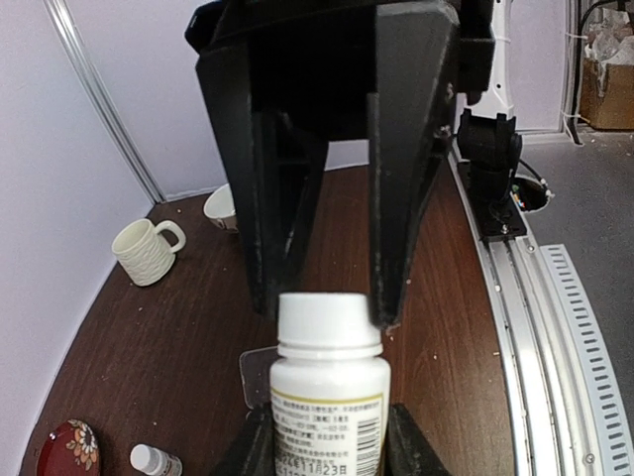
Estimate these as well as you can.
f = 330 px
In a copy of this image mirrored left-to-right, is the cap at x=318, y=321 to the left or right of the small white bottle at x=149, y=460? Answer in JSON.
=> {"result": "left"}
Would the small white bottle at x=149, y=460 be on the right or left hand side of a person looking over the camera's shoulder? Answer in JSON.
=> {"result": "left"}
